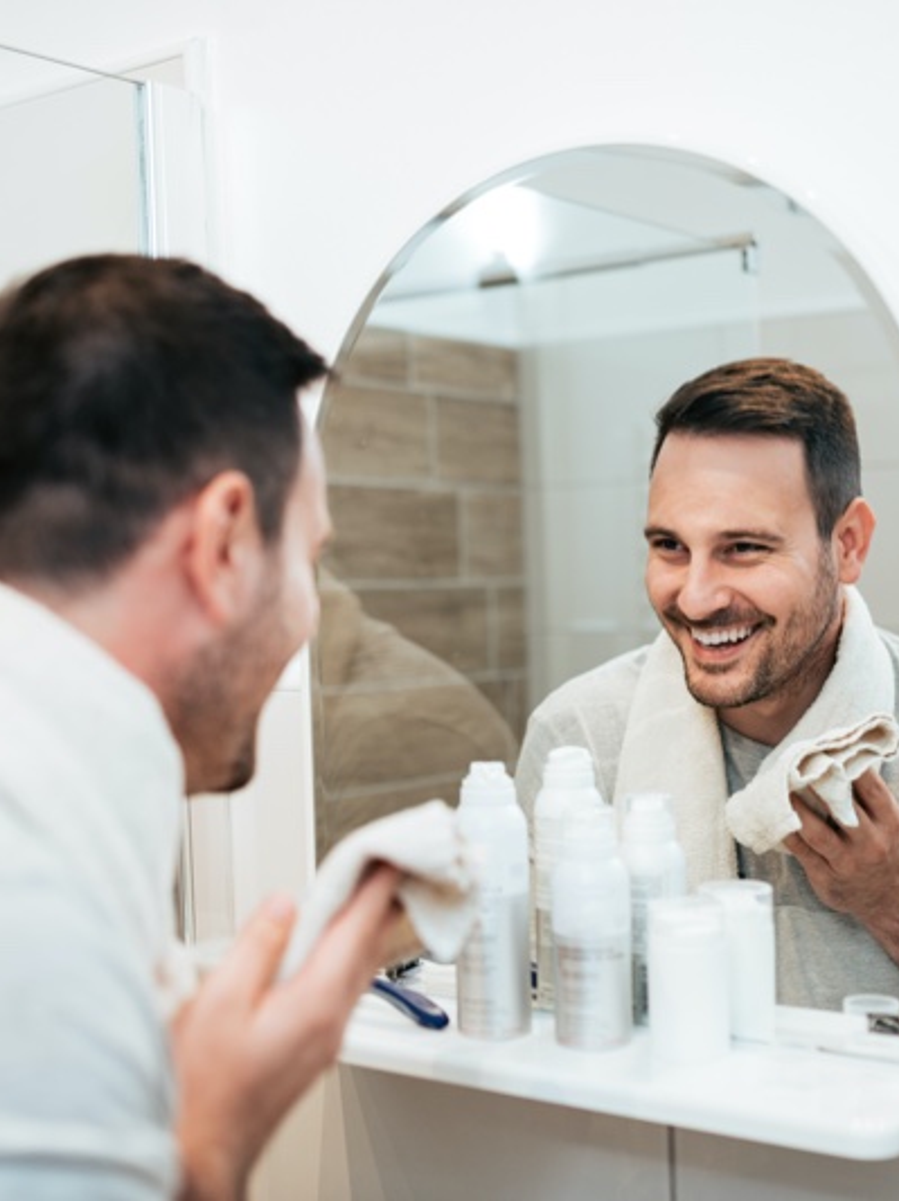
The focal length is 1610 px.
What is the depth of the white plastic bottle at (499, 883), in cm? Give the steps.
Edge pixels: (490, 762), (494, 1040)
Real size ≈ 21.1 cm
Size in the image = sqrt((494 - 490)^2 + (1040 - 762)^2) = 278 px
Depth = focal length * real size / size in the image = 1610 * 21.1 / 278 = 122.2 cm
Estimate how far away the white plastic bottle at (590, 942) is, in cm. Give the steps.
Edge pixels: (589, 805), (592, 1051)
Real size ≈ 17.8 cm
Size in the image = sqrt((592 - 589)^2 + (1051 - 805)^2) = 246 px
Depth = focal length * real size / size in the image = 1610 * 17.8 / 246 = 116.5 cm
